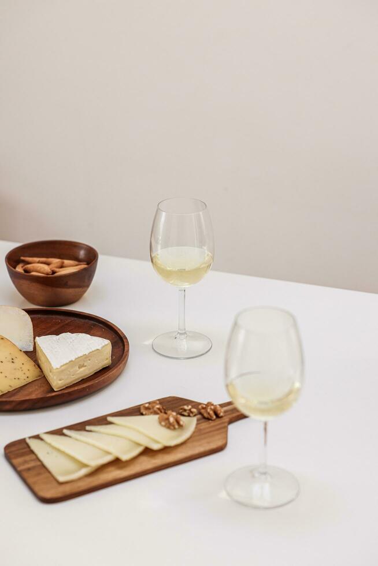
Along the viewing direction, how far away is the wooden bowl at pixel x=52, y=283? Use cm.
roughly 155.4 cm
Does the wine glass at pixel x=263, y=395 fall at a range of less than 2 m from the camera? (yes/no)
yes
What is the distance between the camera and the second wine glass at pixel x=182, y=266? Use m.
roughly 1.401 m
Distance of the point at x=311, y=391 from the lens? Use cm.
roughly 132.9 cm
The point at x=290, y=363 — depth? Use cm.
roughly 105.4 cm
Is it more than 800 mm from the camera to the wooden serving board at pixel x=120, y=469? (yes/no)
yes
